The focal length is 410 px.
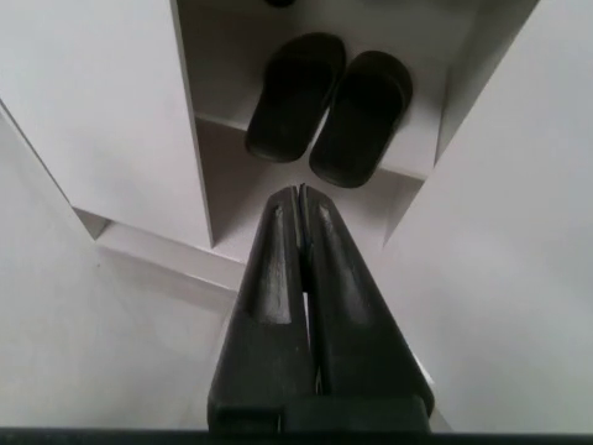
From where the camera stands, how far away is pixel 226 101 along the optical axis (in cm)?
55.9

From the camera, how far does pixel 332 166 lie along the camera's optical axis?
1.577 ft

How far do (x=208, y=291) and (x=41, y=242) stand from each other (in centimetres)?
40.7

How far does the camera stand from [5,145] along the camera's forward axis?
97.6cm

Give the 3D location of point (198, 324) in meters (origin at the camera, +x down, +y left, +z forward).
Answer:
(0.200, 0.194, 0.785)

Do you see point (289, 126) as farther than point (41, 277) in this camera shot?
No

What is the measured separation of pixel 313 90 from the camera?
1.768 feet

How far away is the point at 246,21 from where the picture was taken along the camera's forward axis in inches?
23.95

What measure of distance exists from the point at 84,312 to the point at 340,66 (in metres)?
0.665

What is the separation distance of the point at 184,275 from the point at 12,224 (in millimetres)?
444

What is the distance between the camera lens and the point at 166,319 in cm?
78.6

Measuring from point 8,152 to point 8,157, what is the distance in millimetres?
13

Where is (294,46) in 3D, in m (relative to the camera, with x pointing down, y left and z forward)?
(-0.246, 0.004, 0.564)

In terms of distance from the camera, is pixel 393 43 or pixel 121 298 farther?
pixel 121 298

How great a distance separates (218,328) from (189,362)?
8.1 centimetres

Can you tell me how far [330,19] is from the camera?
564mm

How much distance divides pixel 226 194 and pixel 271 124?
0.821ft

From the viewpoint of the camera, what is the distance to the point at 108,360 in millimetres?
742

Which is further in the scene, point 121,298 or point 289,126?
point 121,298

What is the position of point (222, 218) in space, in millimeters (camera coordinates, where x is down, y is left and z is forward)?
(-8, 136, 732)

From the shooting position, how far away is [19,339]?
0.750m
